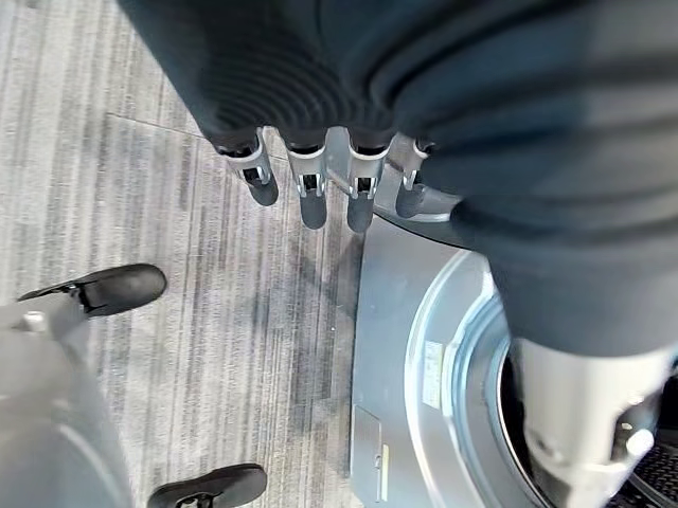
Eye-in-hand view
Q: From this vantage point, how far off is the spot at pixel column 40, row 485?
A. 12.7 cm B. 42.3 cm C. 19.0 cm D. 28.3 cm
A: A.
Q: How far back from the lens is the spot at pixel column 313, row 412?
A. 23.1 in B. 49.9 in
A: A.
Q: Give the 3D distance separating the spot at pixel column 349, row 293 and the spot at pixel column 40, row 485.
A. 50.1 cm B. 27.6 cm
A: A.
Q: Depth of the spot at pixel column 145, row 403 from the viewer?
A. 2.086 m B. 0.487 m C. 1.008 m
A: B.
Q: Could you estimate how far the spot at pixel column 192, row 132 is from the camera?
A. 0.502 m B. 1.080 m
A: A.
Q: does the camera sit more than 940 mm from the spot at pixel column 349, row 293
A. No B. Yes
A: A.
